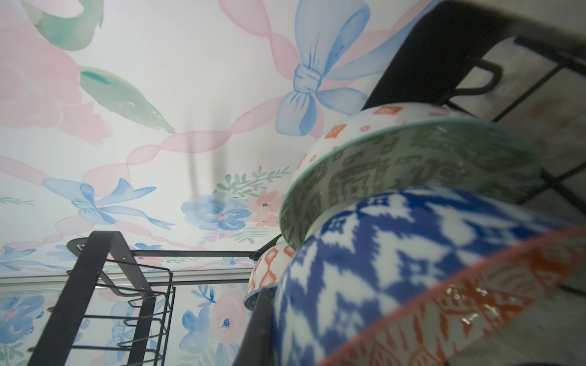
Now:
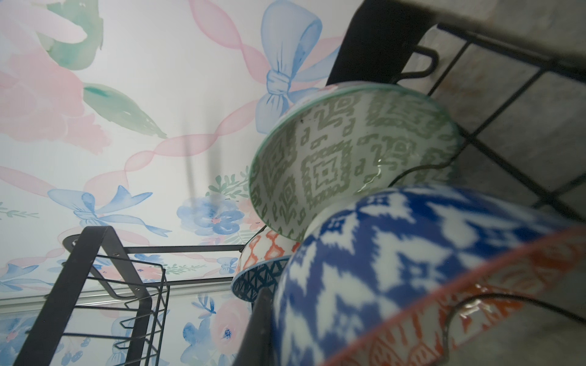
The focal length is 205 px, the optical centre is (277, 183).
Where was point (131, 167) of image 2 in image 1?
[133, 160]
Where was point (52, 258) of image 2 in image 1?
[50, 243]
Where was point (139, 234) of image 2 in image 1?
[140, 225]
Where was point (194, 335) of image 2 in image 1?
[193, 323]
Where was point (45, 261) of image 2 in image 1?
[43, 246]
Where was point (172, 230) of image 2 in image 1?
[175, 223]
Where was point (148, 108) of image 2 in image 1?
[155, 99]
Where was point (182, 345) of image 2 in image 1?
[181, 332]
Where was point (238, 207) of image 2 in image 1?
[246, 206]
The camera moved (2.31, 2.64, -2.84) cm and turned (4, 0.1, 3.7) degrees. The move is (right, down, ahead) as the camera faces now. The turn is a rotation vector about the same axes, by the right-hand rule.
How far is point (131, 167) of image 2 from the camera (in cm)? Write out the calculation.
Match in image 1: (133, 160)
Lens distortion: small
With the camera's turn undone = (133, 160) rotated by (-4, -0.1, -3.7) degrees = (132, 184)
Disparity in y = 184 - 167 = 17 px
Pixels from centre = 184 - 183 = 1 px
Depth = (focal length * move down - pixels from centre * move ahead) / disparity = (205 * 2.64 - 1 * (-2.84)) / 17 = (541.2 - (-2.84)) / 17 = 544.04 / 17 = 32.0 cm
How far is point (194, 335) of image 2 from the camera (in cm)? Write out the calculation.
Match in image 1: (193, 323)
Lens distortion: small, but non-square pixels can throw off triangulation
Depth by eye ~ 64.5 cm
